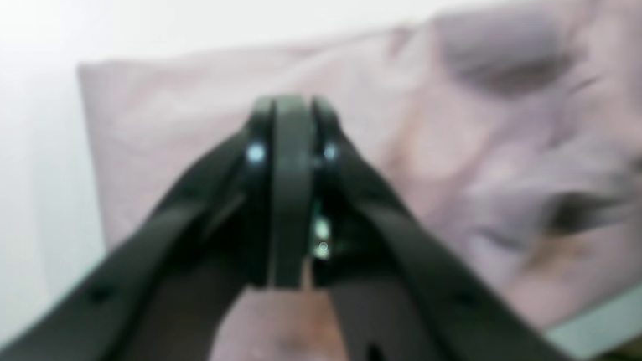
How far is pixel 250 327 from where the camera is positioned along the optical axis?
18.9 cm

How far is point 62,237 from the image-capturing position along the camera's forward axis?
0.165m

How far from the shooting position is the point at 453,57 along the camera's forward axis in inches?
8.36

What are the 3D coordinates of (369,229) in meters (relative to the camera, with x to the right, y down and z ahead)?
(0.008, 0.008, 0.082)

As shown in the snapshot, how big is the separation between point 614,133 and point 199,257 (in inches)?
9.48

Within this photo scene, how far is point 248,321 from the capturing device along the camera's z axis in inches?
7.45

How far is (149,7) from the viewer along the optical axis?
0.593 feet

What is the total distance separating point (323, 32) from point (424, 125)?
0.063 metres

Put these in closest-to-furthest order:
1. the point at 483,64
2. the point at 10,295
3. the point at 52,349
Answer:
the point at 52,349 → the point at 10,295 → the point at 483,64

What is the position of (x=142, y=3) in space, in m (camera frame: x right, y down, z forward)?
(-0.074, -0.074, 0.180)

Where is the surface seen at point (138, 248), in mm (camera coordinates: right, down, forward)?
(-29, 11, 72)

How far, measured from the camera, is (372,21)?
0.222 meters

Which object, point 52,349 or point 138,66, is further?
point 138,66

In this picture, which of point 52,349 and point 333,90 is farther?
point 333,90

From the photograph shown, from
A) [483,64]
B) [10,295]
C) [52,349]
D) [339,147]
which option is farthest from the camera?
[483,64]

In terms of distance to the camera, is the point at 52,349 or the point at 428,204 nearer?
the point at 52,349

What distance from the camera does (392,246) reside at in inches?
2.95

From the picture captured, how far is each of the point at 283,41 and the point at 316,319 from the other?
0.123 meters

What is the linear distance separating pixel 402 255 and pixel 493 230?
14.4 centimetres

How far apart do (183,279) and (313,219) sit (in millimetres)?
35

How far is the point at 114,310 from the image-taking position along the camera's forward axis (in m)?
0.059

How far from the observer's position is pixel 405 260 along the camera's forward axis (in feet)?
0.237

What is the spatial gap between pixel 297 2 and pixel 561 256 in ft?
0.599
